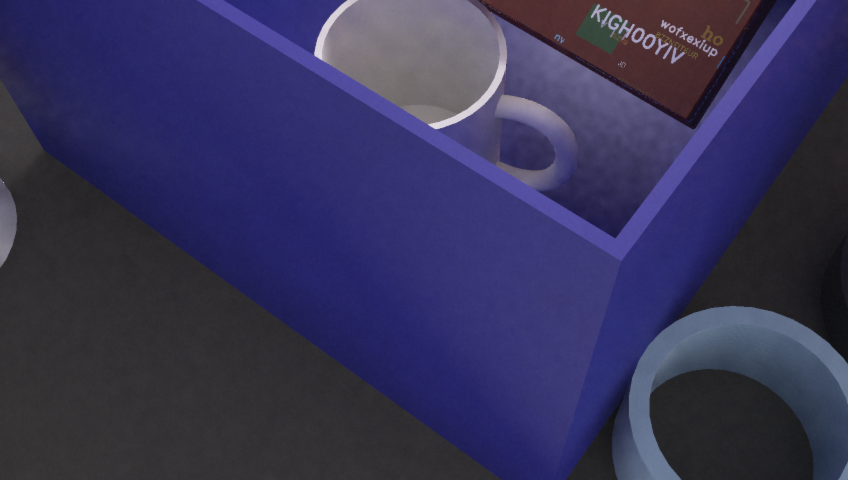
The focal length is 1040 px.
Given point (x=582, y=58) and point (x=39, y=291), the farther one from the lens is point (x=39, y=291).
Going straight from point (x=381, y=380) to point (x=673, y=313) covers 12 centimeters.
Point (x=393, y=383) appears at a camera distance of 43 centimeters.
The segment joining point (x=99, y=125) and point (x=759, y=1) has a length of 26 centimeters.
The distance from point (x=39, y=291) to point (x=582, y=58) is 27 centimeters.
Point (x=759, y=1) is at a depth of 39 centimeters.
